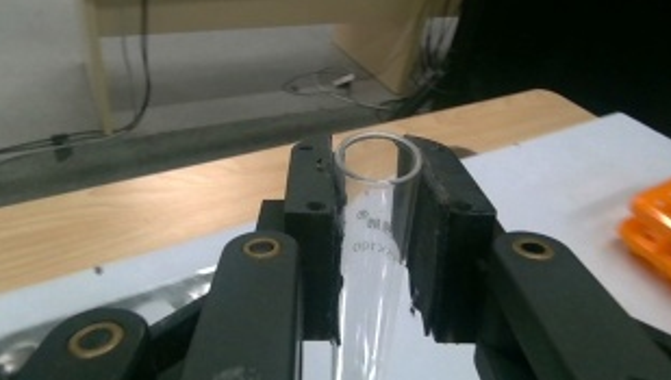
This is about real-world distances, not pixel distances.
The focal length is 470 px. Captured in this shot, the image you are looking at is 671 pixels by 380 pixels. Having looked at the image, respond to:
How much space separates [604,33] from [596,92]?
14.8 centimetres

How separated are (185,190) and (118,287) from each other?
122mm

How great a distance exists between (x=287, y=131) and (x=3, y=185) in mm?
875

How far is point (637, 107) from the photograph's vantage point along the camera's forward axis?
114.0cm

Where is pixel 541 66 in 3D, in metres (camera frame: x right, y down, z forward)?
(0.599, -0.361, 1.373)

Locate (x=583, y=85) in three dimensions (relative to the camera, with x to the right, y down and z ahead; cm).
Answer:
(66.1, -27.9, 126.7)

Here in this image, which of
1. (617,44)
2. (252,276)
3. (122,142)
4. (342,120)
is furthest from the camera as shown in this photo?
(342,120)

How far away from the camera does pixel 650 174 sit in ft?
1.575

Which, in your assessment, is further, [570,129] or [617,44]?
[617,44]

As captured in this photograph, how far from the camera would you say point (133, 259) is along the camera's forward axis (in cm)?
30.2

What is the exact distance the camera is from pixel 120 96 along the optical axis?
5.124 feet

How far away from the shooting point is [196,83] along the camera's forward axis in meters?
1.838

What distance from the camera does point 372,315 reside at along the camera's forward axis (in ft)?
0.323

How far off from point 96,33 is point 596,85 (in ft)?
4.514

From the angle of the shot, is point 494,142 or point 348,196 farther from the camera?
point 494,142

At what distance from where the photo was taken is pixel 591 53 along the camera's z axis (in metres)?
1.223

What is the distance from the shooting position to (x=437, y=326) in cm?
8.7
